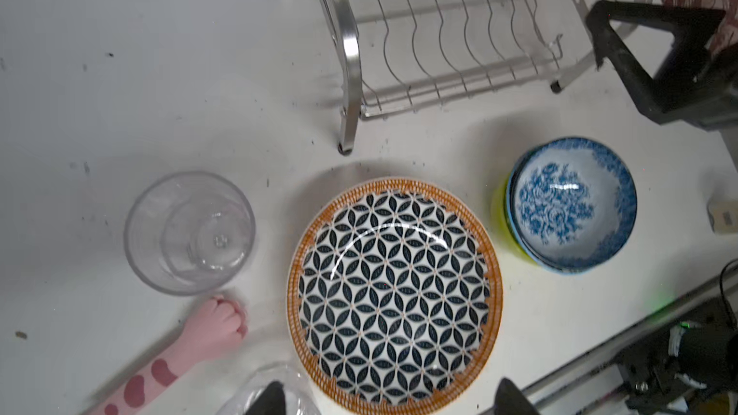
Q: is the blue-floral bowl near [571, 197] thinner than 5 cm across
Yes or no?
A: no
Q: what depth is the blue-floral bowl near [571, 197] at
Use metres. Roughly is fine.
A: 0.35 m from the camera.
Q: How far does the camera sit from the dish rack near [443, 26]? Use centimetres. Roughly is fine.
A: About 42 cm from the camera.
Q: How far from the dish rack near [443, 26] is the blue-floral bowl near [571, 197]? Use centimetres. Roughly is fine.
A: Looks like 25 cm.
